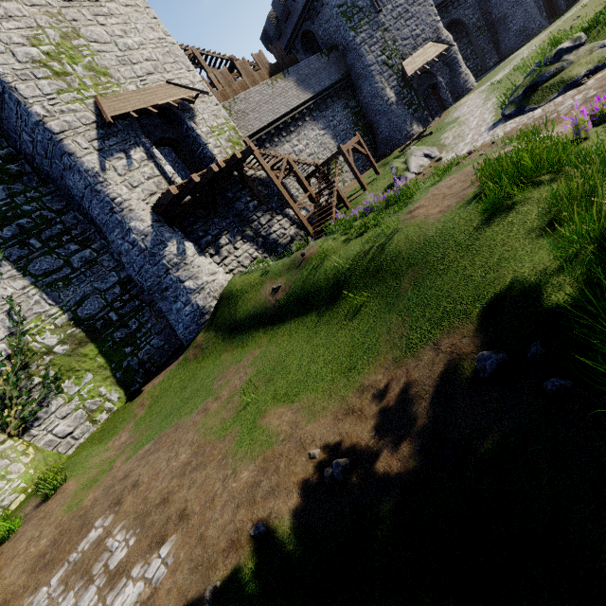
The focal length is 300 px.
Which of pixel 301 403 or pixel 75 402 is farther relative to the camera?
pixel 75 402

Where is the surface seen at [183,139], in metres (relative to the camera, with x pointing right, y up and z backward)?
(-6.65, 9.06, -16.81)

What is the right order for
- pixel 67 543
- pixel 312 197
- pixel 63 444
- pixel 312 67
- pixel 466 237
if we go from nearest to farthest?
1. pixel 466 237
2. pixel 67 543
3. pixel 63 444
4. pixel 312 197
5. pixel 312 67

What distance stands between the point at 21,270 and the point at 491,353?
54.6 feet

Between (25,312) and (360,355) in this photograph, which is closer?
(360,355)

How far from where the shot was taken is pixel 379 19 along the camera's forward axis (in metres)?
26.1

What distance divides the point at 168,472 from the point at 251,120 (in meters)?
22.7

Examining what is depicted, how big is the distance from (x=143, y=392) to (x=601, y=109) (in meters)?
17.2

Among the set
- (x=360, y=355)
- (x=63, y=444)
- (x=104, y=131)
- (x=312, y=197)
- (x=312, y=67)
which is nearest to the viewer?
(x=360, y=355)

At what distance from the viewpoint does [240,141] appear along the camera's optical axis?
733 inches

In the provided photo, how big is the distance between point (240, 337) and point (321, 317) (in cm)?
445

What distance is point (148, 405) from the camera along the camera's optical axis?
12484mm

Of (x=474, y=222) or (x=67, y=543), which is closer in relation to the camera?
(x=474, y=222)

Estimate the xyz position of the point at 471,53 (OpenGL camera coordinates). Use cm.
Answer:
(1943, 2885, -3503)

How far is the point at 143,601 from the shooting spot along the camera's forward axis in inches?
171

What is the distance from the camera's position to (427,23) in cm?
2789

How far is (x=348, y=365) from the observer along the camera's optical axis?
20.3 feet

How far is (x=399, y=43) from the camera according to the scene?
2706 cm

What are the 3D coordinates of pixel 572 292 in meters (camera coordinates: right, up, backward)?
(2.87, 0.12, -3.23)

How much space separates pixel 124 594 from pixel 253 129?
24310 millimetres

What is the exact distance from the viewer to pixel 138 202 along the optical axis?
13.4 meters

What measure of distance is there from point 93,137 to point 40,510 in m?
13.6

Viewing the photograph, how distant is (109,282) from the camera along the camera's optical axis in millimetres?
14641
